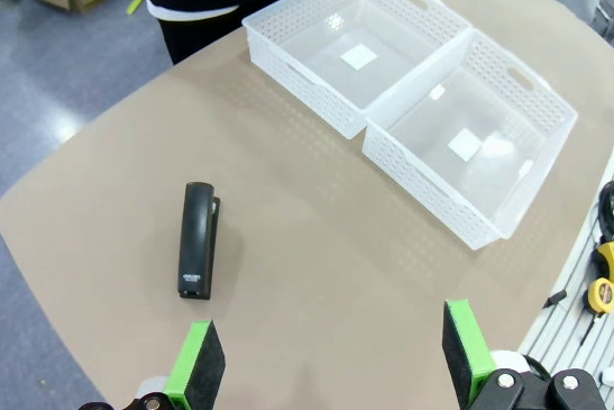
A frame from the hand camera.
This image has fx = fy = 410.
How long is the black stapler seen at (x=200, y=220) at its longest point? Report lengths in cm.
Answer:
11.8
Distance of the black stapler seen at (x=200, y=220) from the lens? Report lengths in cm.
Answer:
40.1
